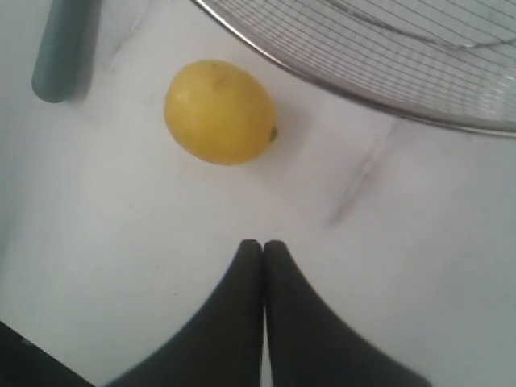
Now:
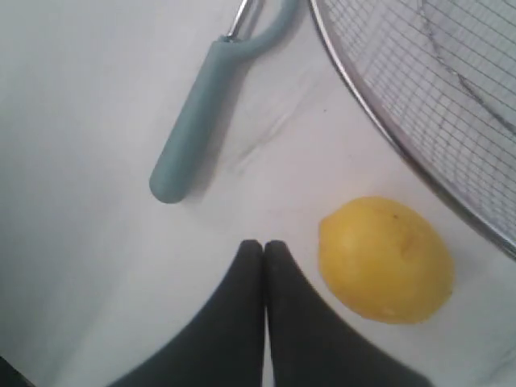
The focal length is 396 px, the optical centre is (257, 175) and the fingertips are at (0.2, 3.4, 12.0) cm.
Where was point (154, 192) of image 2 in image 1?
[37, 93]
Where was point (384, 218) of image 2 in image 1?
[205, 69]
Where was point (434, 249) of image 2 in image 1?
[247, 88]
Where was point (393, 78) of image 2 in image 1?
out of view
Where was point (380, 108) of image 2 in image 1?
out of view
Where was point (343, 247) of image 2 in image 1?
[178, 99]
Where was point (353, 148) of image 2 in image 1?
[198, 32]
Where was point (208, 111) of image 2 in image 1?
[74, 13]
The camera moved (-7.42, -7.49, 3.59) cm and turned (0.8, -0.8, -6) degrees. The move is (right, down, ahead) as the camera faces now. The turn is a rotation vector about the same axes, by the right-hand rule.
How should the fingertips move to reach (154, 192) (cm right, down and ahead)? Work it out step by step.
Match in image 1: (37, 93)
Lens distortion: small
Without the rotation = (37, 93) rotated by (-0.8, 0.8, 6) degrees = (54, 77)
Shift in y = 77 − 192 = -115 px
Pixels from centre = 77 − 175 = -98 px
Depth = (focal length × move down − pixels from centre × move ahead) / shift = (396 × (-7.49) − (-98) × 3.59) / (-115) = (-2966.04 − (-351.82)) / (-115) = -2614.22 / (-115) = 22.7 cm
Right of the camera = (x − centre x) × depth / focal length = (154 − 257) × 22.7 / 396 = -5.9 cm
Down from the camera = (y − centre y) × depth / focal length = (192 − 175) × 22.7 / 396 = 1.0 cm
Offset = (right, down, depth) − fingertips = (-5.9, 1.0, 22.7) − (0.2, 3.4, 12.0) = (-6.1, -2.4, 10.7) cm
Would the fingertips close on that exact spot? no
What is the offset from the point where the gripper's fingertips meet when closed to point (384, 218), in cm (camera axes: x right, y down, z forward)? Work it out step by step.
Match in image 1: (205, 69)
Lens distortion: small
Without the rotation = (205, 69) rotated by (-0.8, 0.8, 6) degrees = (222, 71)
Shift in x = 222 − 384 = -162 px
Pixels from centre = 222 − 257 = -35 px
Depth = (focal length × move right − pixels from centre × move ahead) / shift = (396 × (-7.42) − (-35) × 3.59) / (-162) = (-2938.32 − (-125.65)) / (-162) = -2812.67 / (-162) = 17.4 cm
Right of the camera = (x − centre x) × depth / focal length = (384 − 257) × 17.4 / 396 = 5.6 cm
Down from the camera = (y − centre y) × depth / focal length = (218 − 175) × 17.4 / 396 = 1.9 cm
Offset = (right, down, depth) − fingertips = (5.6, 1.9, 17.4) − (0.2, 3.4, 12.0) = (5.4, -1.5, 5.4) cm
Would the fingertips close on that exact spot? no
